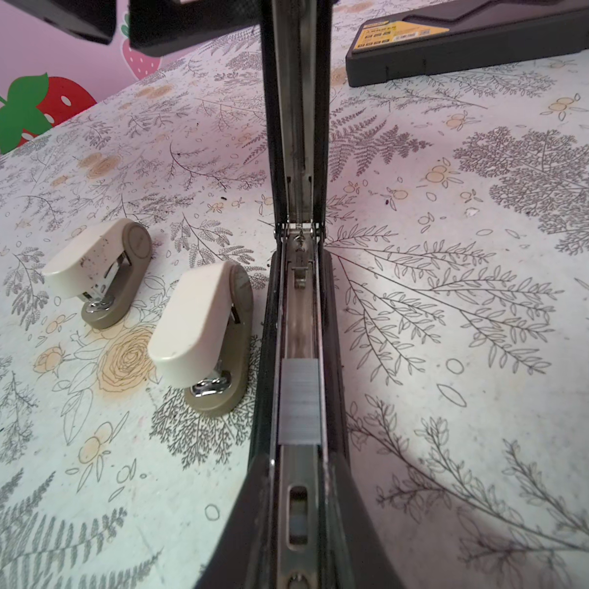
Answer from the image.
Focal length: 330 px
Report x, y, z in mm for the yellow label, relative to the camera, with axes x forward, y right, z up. (305, 77, 219)
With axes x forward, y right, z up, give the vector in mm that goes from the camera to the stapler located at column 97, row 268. (186, -114, 9)
